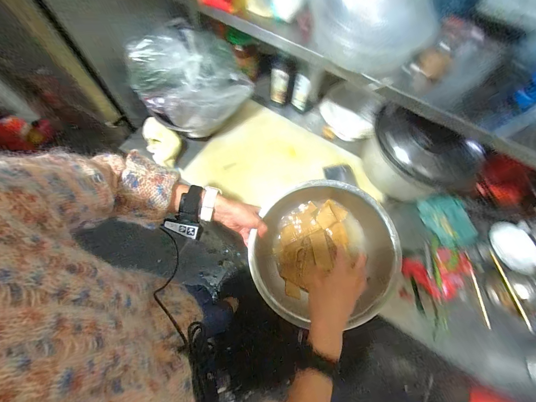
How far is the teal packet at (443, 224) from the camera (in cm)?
73.2
